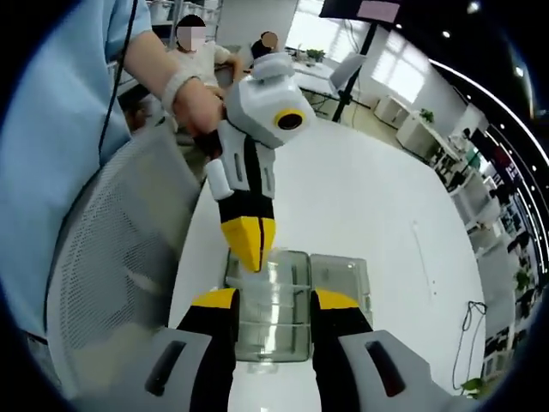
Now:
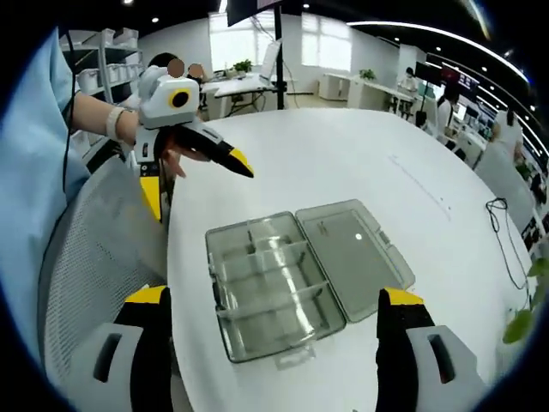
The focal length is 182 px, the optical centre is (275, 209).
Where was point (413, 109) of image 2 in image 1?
[454, 167]
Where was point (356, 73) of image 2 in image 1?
[417, 109]
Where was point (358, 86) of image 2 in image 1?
[413, 121]
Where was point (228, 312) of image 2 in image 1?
hidden
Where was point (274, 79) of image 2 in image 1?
[342, 88]
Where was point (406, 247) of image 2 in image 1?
[380, 314]
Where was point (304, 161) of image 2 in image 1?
[337, 196]
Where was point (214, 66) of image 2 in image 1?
[287, 42]
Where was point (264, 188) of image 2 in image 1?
[293, 210]
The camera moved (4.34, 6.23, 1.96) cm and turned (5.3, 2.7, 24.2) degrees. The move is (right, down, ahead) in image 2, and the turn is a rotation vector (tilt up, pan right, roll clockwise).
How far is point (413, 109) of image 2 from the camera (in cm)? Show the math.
In image 1: (454, 167)
Lens distortion: too large to triangulate
Depth ≈ 249.2 cm
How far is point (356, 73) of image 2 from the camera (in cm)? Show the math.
In image 1: (417, 109)
Lens distortion: too large to triangulate
Depth ≈ 364.7 cm
